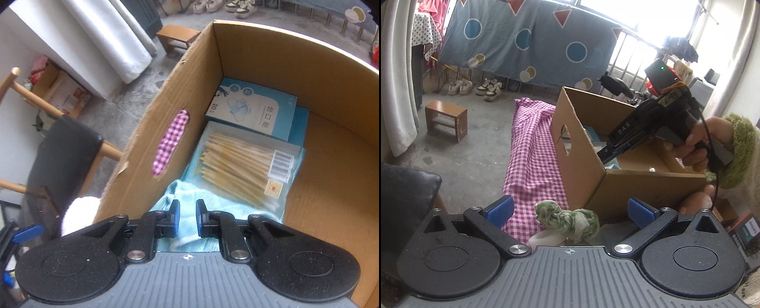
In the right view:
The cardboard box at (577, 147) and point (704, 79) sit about 190.1 centimetres from each other.
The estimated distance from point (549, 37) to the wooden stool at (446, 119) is 113.0 centimetres.
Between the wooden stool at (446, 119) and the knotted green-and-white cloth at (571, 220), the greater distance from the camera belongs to the wooden stool.
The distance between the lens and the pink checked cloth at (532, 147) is 35.0 centimetres.
